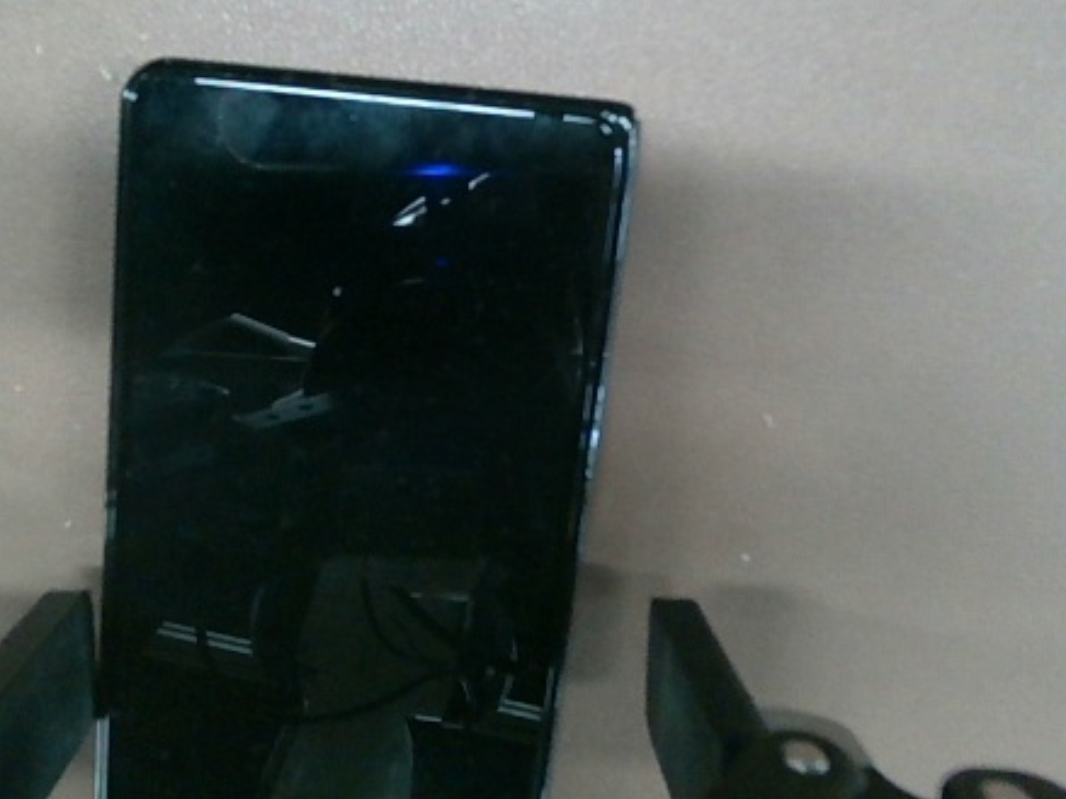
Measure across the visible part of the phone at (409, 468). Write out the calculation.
Real size: about 7.0 cm
Edges: (110, 457), (588, 476)
Size in the image = sqrt((588 - 110)^2 + (476 - 457)^2) = 478 px
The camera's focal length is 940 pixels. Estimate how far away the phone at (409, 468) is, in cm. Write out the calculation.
Distance from the camera = focal length * real size / size in the image = 940 * 7.0 / 478 = 13.8 cm
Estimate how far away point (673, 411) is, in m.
0.145
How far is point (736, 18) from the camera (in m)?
0.133
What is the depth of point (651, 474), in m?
0.147
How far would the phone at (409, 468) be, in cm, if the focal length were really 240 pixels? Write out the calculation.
Distance from the camera = focal length * real size / size in the image = 240 * 7.0 / 478 = 3.5 cm
